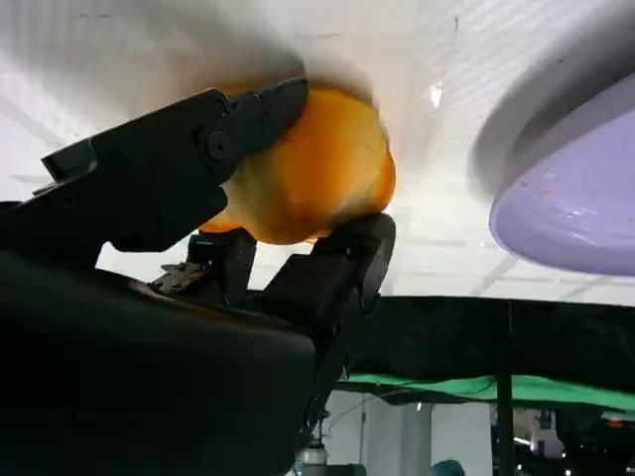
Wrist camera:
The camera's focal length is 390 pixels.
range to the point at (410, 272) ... 14.5 inches.
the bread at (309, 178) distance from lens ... 4.5 inches.
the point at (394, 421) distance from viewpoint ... 63.4 inches.
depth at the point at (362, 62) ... 4.8 inches.
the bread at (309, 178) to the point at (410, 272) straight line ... 10.8 inches.
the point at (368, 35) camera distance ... 4.4 inches.
